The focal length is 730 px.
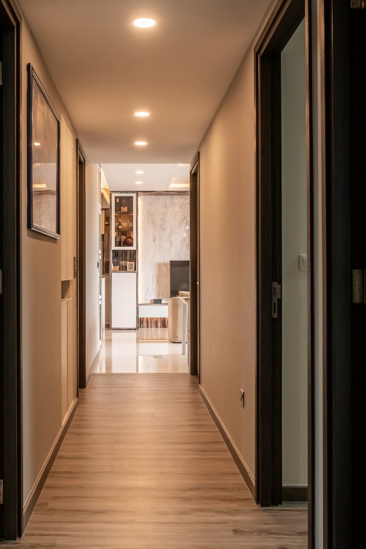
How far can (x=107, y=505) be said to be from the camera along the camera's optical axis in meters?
3.53

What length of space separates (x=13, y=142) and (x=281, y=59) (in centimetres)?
145

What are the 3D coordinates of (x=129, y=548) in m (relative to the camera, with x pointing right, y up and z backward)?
(-0.22, -1.12, -2.98)

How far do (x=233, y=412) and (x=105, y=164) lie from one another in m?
6.45

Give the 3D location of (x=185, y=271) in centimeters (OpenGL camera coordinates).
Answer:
(3, 6, -1388)

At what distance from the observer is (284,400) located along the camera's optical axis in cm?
376

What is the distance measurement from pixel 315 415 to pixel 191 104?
3.14m

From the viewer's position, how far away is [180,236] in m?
14.2

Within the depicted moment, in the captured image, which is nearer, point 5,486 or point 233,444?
point 5,486

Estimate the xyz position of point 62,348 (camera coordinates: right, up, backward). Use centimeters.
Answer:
(-84, -52, -506)

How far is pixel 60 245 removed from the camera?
481 cm

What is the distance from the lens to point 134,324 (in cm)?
1300

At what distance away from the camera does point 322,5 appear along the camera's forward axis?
2.28 m

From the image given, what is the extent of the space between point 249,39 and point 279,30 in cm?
56

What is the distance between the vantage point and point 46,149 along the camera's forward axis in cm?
388

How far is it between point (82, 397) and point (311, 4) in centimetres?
472

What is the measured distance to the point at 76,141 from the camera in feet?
20.1

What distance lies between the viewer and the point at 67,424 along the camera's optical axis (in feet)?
17.1

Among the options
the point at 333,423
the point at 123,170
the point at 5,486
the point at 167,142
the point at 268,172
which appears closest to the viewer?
the point at 333,423

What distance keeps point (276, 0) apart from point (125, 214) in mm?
11151

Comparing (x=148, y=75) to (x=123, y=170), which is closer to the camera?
(x=148, y=75)

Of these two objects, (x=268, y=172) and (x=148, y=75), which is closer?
(x=268, y=172)

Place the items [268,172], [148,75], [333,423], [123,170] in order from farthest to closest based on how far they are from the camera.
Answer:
[123,170] > [148,75] > [268,172] > [333,423]
